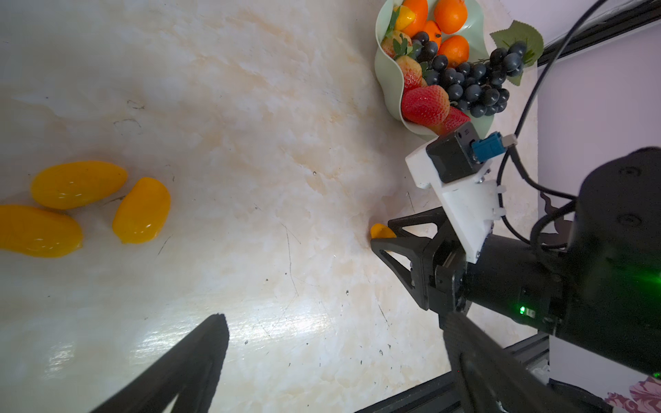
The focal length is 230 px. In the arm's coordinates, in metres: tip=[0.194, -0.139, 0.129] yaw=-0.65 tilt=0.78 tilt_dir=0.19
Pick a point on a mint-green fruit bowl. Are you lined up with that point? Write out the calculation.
Mint-green fruit bowl: at (387, 73)
Spot straight below the gripper: (251, 272)
Gap right in the image ≈ 0.116 m
Gap up in the image ≈ 0.179 m
Image right, in the arm's axes = (cos(yaw), sin(yaw)) = (cos(-0.65), sin(-0.65)) = (0.796, -0.605)
Image up, in the arm's axes = (-sin(yaw), cos(yaw)) = (0.605, 0.796)
Move = gap right × image right + gap up × image up = 0.116 × (0.796, -0.605) + 0.179 × (0.605, 0.796) = (0.201, 0.072) m
Goal = tip + move = (0.194, -0.139) + (0.201, 0.072) = (0.395, -0.067) m
Distance to move = √(0.201² + 0.072²) = 0.214 m
Lined up (within 0.02 m)? 0.214 ≥ 0.02, so no
